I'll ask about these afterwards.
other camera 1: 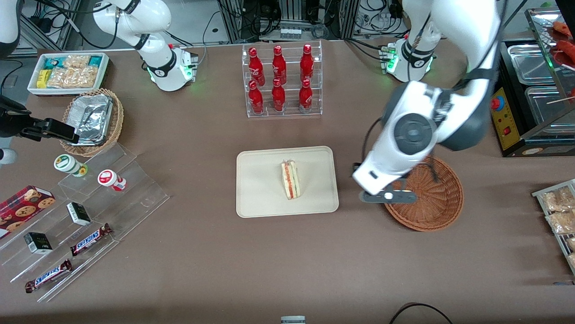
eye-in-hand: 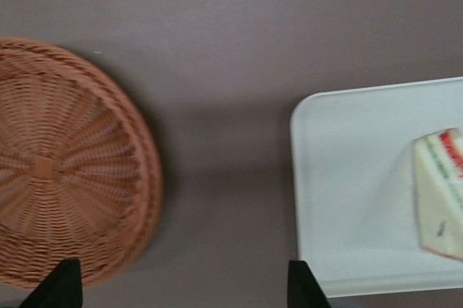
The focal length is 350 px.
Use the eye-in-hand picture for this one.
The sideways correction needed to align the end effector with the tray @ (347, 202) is one hundred seventy-seven millimetres right.
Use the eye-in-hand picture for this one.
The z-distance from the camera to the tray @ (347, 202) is four hundred twenty-eight millimetres.
